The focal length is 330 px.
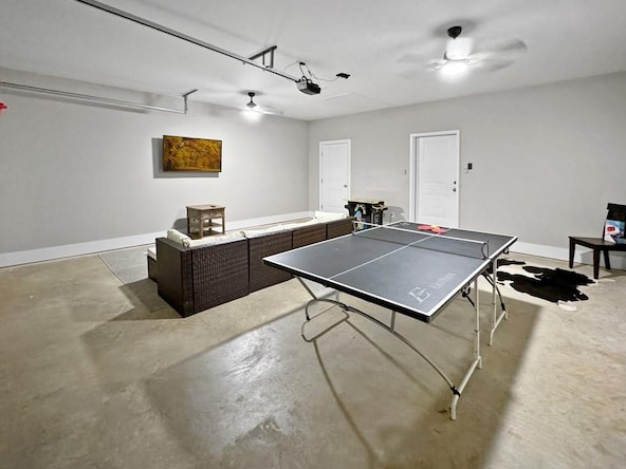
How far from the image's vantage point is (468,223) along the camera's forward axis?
5787 mm

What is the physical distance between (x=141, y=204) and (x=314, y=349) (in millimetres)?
4715

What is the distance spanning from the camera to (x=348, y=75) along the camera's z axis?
177 inches

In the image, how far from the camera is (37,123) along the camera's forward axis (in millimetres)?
4619

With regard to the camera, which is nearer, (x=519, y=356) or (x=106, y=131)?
(x=519, y=356)

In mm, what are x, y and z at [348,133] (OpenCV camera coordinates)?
(808, -2301, 7531)

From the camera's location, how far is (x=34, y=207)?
468 cm

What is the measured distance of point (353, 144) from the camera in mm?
7441

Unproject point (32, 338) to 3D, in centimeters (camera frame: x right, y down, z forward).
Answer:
(-226, 84, 262)

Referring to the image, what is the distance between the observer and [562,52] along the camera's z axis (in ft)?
11.9

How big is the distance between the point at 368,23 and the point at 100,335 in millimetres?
3539

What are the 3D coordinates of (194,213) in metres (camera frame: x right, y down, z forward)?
(-2.22, -0.38, 6.12)

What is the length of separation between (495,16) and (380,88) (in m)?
2.44

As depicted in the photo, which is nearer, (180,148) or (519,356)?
(519,356)

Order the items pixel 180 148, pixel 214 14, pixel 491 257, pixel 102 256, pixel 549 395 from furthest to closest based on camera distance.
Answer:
pixel 180 148 → pixel 102 256 → pixel 214 14 → pixel 491 257 → pixel 549 395

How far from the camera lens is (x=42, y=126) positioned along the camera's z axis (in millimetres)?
4666

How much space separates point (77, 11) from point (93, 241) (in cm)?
352

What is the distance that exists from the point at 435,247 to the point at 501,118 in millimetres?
3858

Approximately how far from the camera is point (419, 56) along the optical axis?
3777 mm

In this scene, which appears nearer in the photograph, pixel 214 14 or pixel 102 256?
pixel 214 14

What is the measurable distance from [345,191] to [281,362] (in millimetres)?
5960

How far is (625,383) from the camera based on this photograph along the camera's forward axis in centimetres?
204

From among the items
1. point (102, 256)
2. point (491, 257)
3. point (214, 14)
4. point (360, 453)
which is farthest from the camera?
point (102, 256)
